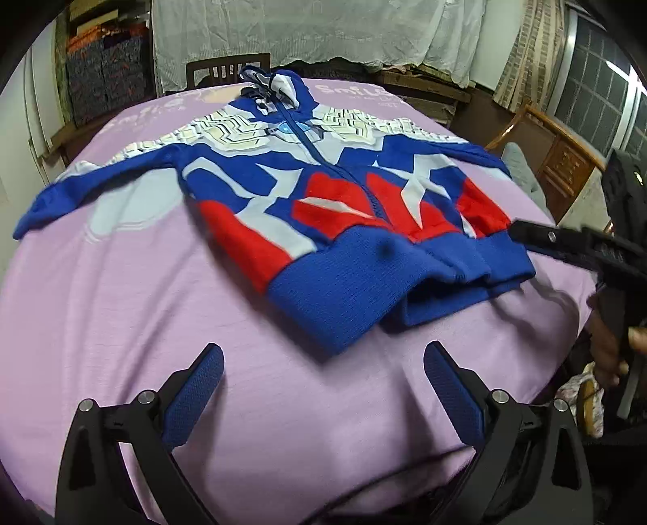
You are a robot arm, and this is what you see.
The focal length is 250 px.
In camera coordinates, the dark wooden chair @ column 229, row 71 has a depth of 0.742 m.
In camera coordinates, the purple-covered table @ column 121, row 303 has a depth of 0.132 m.
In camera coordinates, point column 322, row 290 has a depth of 0.122 m.
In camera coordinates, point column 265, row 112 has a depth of 0.369 m.
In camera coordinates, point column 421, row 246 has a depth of 0.175 m.
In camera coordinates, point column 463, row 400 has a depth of 0.069 m.
